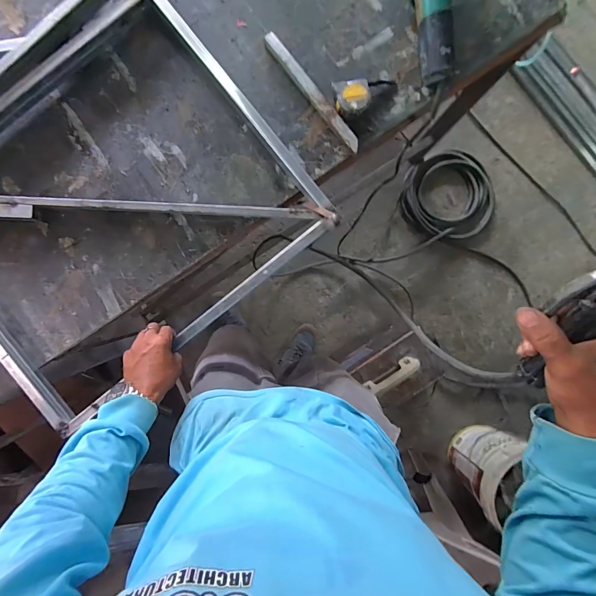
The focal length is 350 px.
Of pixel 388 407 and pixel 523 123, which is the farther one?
pixel 523 123

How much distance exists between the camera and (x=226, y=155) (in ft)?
2.141

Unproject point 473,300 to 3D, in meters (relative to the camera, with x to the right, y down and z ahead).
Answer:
(0.673, 0.009, 1.420)

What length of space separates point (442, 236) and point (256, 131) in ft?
3.104

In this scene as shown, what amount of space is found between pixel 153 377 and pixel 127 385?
0.040 m

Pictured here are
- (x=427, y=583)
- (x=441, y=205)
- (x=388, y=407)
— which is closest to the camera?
(x=427, y=583)

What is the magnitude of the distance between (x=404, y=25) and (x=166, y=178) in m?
0.534

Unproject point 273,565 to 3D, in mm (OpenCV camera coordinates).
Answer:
(-17, 171, 223)

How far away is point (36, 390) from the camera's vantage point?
0.605 metres

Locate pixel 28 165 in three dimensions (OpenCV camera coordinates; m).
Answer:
(-0.528, -0.259, 0.630)

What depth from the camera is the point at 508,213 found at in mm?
1464

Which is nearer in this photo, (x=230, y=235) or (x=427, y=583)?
(x=427, y=583)

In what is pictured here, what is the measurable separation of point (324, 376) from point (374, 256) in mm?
721

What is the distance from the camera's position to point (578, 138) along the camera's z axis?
4.726 feet

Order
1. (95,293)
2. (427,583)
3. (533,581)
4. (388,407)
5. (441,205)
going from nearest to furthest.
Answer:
1. (427,583)
2. (533,581)
3. (95,293)
4. (388,407)
5. (441,205)

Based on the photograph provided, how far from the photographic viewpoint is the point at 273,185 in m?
0.663

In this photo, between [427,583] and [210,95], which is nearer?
[427,583]

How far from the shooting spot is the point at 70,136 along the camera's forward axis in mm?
634

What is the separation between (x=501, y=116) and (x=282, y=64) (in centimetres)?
117.5

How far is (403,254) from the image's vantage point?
4.561 ft

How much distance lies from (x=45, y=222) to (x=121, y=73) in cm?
32.3

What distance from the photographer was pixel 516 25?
0.669 m

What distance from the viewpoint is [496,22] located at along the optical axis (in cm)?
67.1
